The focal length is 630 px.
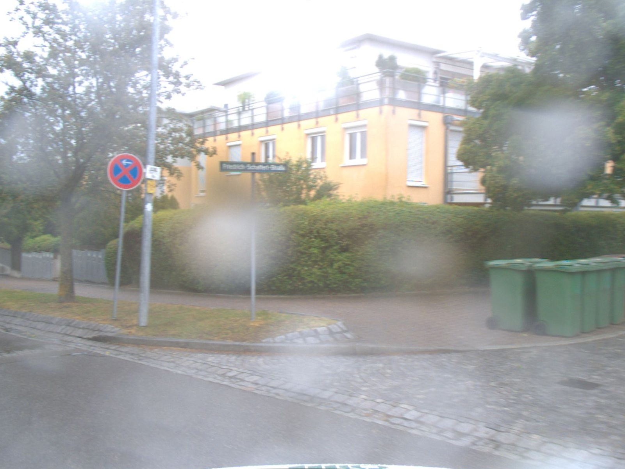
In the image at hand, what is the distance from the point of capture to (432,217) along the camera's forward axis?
14.9 m

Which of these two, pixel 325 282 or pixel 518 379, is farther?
pixel 325 282

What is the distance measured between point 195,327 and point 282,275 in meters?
6.79

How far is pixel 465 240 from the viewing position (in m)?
15.0

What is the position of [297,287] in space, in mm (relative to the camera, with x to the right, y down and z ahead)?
(-395, 1297, 16190)

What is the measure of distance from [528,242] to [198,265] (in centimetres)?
900

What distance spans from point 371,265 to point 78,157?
697 centimetres

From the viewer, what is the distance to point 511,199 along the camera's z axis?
41.4 ft

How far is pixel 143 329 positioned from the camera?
983cm

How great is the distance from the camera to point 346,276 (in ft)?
50.1

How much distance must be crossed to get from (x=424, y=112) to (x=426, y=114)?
23 cm

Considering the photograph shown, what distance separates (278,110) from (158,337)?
19.2m

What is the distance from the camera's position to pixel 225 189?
99.3 ft

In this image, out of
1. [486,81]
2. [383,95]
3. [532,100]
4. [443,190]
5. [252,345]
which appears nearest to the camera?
[252,345]

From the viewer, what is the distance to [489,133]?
14.1m

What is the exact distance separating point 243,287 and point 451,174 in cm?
953

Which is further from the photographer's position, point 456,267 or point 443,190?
point 443,190

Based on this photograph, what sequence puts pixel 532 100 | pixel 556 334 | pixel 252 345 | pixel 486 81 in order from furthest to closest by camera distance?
1. pixel 486 81
2. pixel 532 100
3. pixel 556 334
4. pixel 252 345

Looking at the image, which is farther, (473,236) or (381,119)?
(381,119)

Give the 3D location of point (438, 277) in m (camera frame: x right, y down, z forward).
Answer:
(3.01, 0.99, 15.13)

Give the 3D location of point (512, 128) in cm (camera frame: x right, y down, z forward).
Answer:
(402, -203, 1268)

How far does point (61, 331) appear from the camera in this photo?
35.5ft

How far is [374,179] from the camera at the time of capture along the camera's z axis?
71.3 feet
